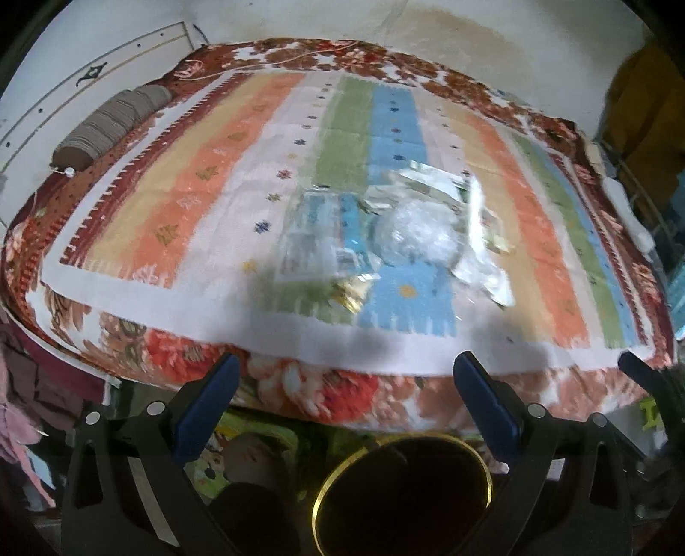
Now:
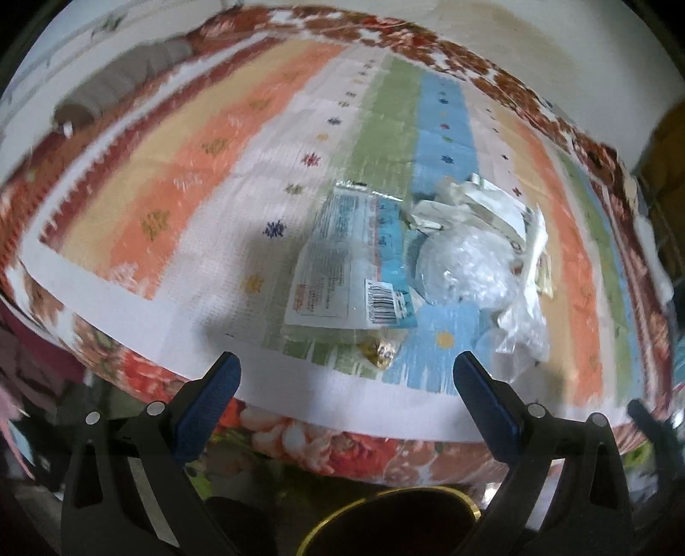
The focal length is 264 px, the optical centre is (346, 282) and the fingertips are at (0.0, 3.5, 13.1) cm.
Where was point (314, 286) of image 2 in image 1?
[295, 259]
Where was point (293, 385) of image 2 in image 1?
[285, 334]
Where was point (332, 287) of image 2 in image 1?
[308, 258]
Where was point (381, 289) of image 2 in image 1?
[345, 254]
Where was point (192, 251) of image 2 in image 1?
[199, 250]
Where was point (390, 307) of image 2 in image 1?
[353, 264]
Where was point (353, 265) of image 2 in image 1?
[323, 241]
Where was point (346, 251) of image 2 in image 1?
[317, 233]
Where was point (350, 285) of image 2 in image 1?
[321, 255]
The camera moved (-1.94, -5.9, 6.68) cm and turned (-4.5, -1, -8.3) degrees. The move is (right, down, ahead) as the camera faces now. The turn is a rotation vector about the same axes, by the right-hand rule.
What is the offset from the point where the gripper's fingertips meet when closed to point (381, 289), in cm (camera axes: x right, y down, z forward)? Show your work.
Match in image 1: (345, 254)
Lens distortion: small
Without the rotation = (345, 254) rotated by (4.5, 1, 8.3) degrees = (355, 233)
Disparity in y = 233 - 289 = -56 px
Pixels from centre = 233 - 282 = -49 px
Depth = (focal length * move down - pixels from centre * move ahead) / disparity = (264 * (-5.9) - (-49) * 6.68) / (-56) = (-1557.6 - (-327.32)) / (-56) = -1230.28 / (-56) = 22.0 cm
Right of the camera = (x - centre x) * depth / focal length = (381 - 346) * 22.0 / 264 = 2.9 cm
Down from the camera = (y - centre y) * depth / focal length = (289 - 282) * 22.0 / 264 = 0.6 cm
Offset = (right, down, depth) - fingertips = (2.9, 0.6, 22.0) - (0.0, 3.5, 13.1) = (2.9, -2.9, 8.9) cm
Between the fingers? no
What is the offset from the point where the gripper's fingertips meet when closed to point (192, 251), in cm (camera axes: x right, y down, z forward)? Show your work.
Match in image 1: (199, 250)
Lens distortion: too large to triangulate
Depth by eye: about 22.4 cm
Right of the camera: about -15.1 cm
Down from the camera: about -3.1 cm
Offset = (right, down, depth) - fingertips = (-15.1, -3.1, 22.4) - (0.0, 3.5, 13.1) = (-15.1, -6.6, 9.3) cm
Between the fingers? no
